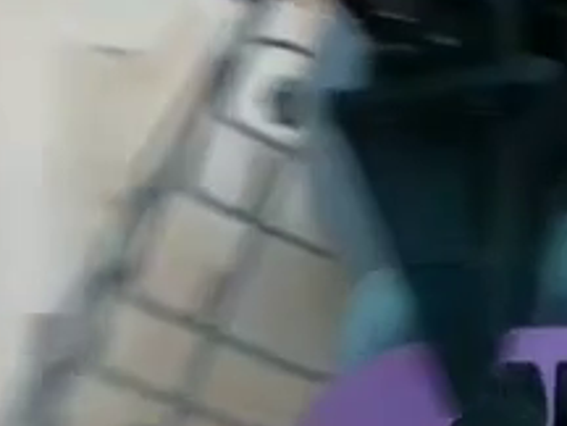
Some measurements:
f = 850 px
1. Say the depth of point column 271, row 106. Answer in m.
The distance from the camera to point column 271, row 106 is 0.481 m.
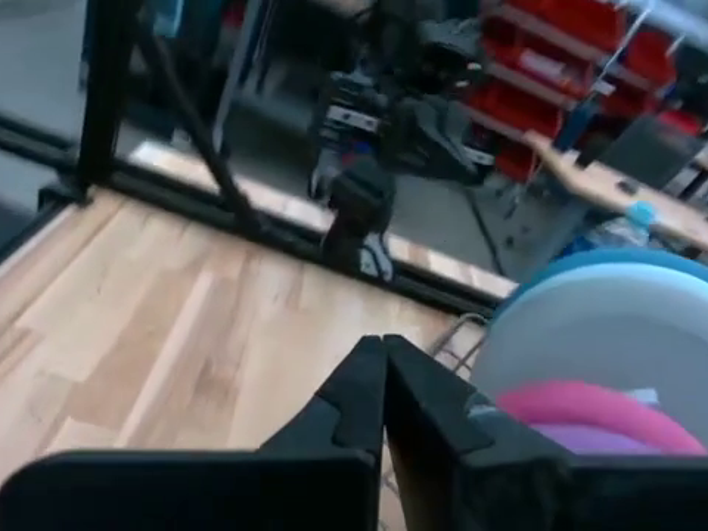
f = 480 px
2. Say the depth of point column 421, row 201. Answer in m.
The distance from the camera to point column 421, row 201 is 3.196 m.
